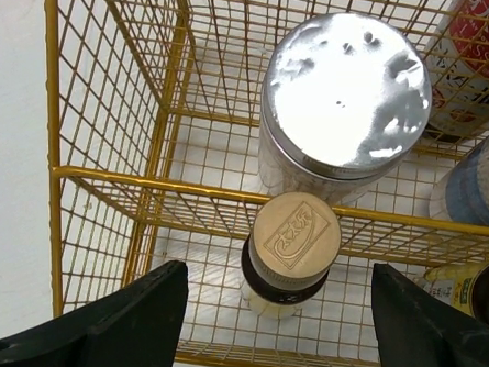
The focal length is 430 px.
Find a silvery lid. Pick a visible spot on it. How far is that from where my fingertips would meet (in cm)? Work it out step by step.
Where the fingertips would meet: at (277, 271), depth ≈ 14.9 cm
Silvery lid: at (346, 98), depth ≈ 14.4 cm
Ahead = object depth - fingertip depth = 14.4 - 14.9 = -0.5 cm
Right of the fingertips ≈ 2.3 cm
Down from the fingertips ≈ -5.8 cm
Distance = sqrt(ahead^2 + right^2 + down^2) = sqrt((-0.5)^2 + 2.3^2 + (-5.8)^2) = 6.3 cm
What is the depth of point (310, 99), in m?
0.144
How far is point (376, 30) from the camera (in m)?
0.149
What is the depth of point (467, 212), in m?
0.220
